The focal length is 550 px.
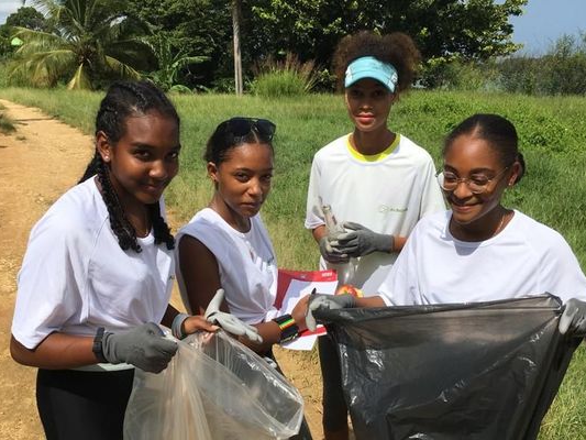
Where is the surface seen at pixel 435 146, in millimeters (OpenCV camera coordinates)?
(2085, -1066, 8089)

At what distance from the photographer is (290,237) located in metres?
4.86

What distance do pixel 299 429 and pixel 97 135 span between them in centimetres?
100

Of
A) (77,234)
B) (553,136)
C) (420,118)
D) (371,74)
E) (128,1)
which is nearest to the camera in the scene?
(77,234)

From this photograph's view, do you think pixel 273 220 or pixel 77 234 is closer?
pixel 77 234

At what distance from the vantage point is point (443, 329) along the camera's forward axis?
1.39 m

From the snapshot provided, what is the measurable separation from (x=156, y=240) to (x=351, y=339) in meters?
0.60

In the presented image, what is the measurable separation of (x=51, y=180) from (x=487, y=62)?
67.1 ft

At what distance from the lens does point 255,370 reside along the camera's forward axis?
1.51 meters

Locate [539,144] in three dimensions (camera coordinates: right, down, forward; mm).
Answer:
(3898, -1192, 8785)

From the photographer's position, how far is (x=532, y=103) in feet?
39.8

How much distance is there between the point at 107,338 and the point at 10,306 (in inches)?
132

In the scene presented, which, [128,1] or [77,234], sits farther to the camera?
[128,1]

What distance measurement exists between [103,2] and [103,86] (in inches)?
136

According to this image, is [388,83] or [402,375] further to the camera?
[388,83]

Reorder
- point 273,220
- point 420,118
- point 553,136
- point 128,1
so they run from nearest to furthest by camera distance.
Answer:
1. point 273,220
2. point 553,136
3. point 420,118
4. point 128,1

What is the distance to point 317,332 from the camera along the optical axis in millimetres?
1797

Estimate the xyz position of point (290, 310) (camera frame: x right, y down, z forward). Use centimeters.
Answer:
(-1, 30, 185)

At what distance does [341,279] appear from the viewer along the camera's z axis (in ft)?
7.40

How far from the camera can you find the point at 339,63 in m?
2.26

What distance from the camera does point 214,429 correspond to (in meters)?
1.49

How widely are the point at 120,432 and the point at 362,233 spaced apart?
3.32ft

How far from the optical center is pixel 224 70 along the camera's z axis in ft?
85.4
